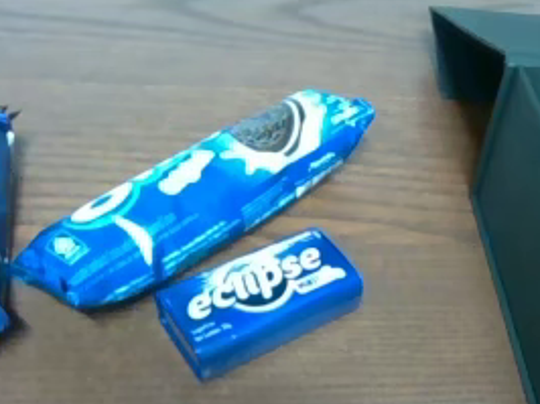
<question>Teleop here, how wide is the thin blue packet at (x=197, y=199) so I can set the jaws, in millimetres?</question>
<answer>43 mm</answer>
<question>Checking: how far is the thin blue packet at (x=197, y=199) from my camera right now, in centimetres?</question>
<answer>27.9 cm</answer>
